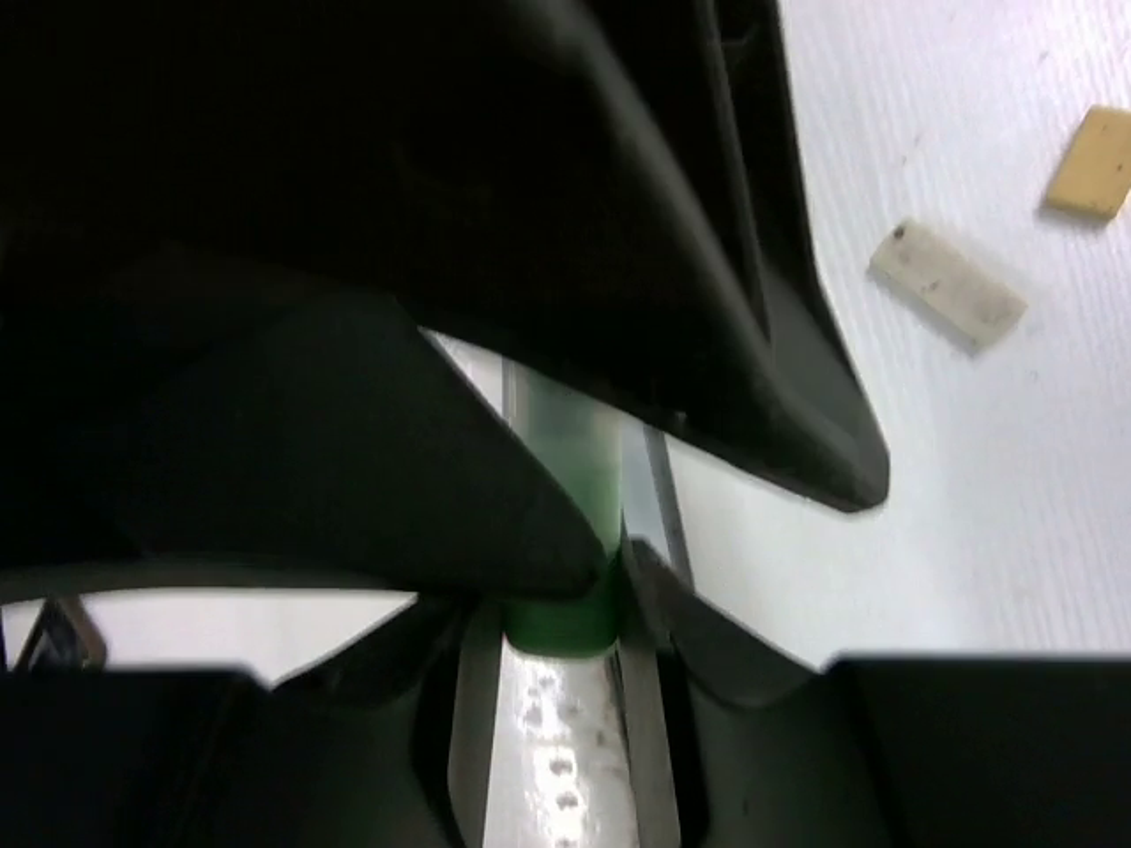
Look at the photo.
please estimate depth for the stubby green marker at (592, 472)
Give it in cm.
13.4
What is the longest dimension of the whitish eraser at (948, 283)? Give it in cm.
5.6
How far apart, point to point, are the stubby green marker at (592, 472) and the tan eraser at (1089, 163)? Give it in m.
0.223
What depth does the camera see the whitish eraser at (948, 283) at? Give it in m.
0.254
